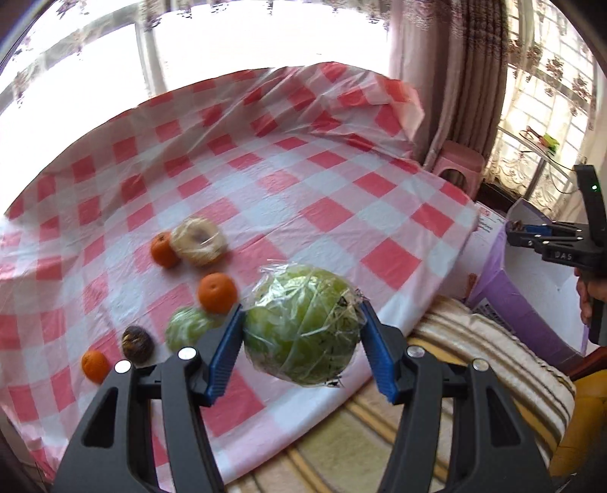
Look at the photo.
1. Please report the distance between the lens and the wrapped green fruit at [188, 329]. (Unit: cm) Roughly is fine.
18
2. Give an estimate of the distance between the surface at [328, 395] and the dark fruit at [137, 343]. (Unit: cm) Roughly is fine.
19
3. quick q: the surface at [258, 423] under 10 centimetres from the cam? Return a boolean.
False
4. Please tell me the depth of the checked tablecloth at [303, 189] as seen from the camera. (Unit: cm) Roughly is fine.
35
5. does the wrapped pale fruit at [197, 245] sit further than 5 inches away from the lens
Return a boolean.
True
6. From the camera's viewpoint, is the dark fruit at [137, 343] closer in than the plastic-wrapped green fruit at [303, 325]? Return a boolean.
False
